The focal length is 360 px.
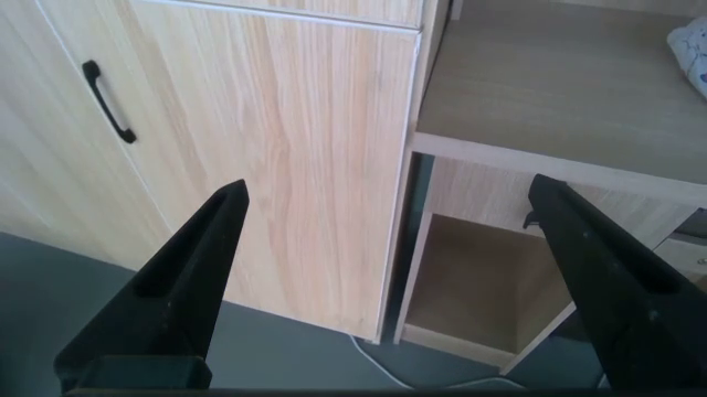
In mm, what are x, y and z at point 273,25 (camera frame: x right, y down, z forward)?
(-77, -180, 366)

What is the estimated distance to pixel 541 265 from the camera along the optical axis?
788mm

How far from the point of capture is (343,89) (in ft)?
1.309

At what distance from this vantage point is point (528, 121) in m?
0.428

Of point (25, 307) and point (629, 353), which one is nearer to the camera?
point (629, 353)

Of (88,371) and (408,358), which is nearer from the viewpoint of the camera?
(88,371)

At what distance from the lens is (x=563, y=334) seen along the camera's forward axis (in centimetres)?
97.8

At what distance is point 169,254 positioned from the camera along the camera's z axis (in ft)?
0.307

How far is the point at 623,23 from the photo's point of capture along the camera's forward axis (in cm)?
62.0

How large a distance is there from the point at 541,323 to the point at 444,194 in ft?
1.400

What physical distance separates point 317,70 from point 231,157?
21.4 centimetres

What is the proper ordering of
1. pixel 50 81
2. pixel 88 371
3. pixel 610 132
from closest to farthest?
1. pixel 88 371
2. pixel 610 132
3. pixel 50 81

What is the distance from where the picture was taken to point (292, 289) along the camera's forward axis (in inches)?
31.84

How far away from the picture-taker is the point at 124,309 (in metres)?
0.078

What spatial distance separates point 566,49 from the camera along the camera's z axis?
554 mm

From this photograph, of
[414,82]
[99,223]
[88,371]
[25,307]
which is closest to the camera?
[88,371]

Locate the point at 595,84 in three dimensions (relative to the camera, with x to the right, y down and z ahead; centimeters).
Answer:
(33.3, -16.3, 48.9)

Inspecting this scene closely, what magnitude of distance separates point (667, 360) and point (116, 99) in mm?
619

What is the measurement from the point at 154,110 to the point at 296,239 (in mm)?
300

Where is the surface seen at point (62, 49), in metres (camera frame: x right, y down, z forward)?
(-0.376, -0.204, 0.478)

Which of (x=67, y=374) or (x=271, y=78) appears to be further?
(x=271, y=78)

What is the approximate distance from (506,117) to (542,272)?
18.75 inches

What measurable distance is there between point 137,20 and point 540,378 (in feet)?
3.577
